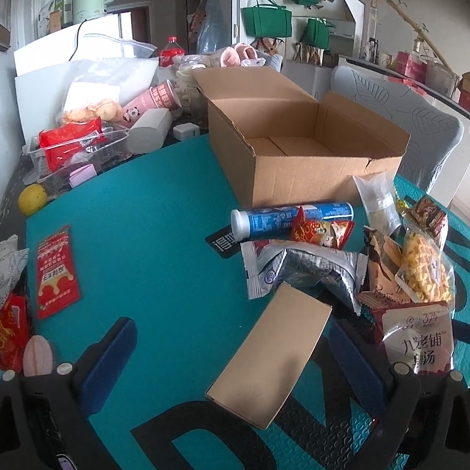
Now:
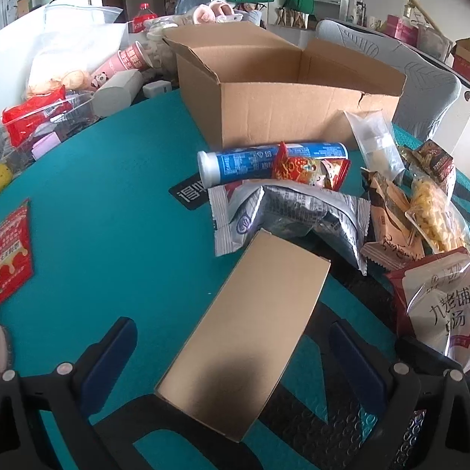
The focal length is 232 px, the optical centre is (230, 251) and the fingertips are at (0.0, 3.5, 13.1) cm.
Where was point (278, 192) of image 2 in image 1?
[297, 254]
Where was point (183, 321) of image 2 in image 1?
[219, 347]
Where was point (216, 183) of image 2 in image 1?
[246, 238]
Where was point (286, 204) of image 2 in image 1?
[302, 263]
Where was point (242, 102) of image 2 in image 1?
[271, 172]
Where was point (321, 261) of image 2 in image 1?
[325, 306]
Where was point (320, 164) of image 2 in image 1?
[330, 227]
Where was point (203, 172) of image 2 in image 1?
[236, 227]
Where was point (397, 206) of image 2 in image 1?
[391, 259]
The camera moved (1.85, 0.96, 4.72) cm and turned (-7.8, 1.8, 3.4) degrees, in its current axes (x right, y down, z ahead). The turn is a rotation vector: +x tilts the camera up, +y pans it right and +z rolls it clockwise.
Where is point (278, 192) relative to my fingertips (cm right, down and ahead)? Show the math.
In image 1: (297, 254)
Lens distortion: small
Without the rotation = (297, 254) rotated by (7.8, -1.8, -3.4) degrees = (289, 219)
Disparity in y = 219 - 192 = 27 px
Pixels from centre = 219 - 251 = -32 px
Depth = (focal length · move down - pixels from centre · move ahead) / disparity = (232 · 0.96 - (-32) · 4.72) / 27 = (222.72 - (-151.04)) / 27 = 373.76 / 27 = 13.8 cm
Right of the camera ≈ 3.0 cm
Down from the camera ≈ -3.7 cm
From the fingertips = (right, down, depth) - fingertips = (3.0, -3.7, 13.8) - (0.0, 3.5, 13.1) = (3.0, -7.2, 0.7) cm
Is that point where the fingertips would close? no
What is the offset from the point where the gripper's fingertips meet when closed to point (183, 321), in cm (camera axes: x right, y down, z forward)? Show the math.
In image 1: (219, 347)
Lens distortion: too large to triangulate
Depth by eye ≈ 13.8 cm
Right of the camera ≈ -3.0 cm
Down from the camera ≈ 4.4 cm
From the fingertips = (right, down, depth) - fingertips = (-3.0, 4.4, 13.8) - (0.0, 3.5, 13.1) = (-3.0, 0.9, 0.7) cm
Is that point where the fingertips would close? maybe
